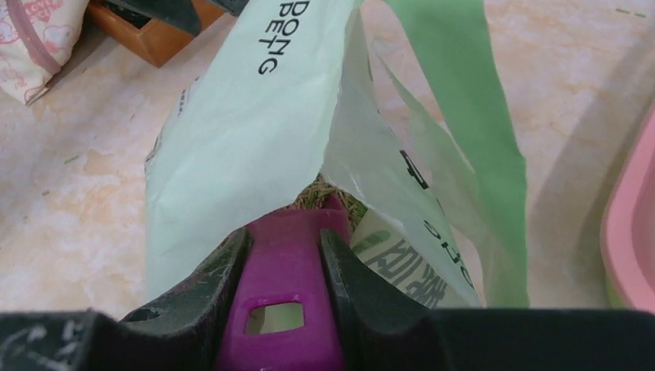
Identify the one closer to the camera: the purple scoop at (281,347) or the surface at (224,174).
the purple scoop at (281,347)
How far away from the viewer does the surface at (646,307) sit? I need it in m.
0.209m
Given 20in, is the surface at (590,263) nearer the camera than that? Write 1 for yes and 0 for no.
1
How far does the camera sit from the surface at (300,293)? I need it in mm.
102mm
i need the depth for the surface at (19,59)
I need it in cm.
39.0cm
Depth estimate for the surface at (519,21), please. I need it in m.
0.419m
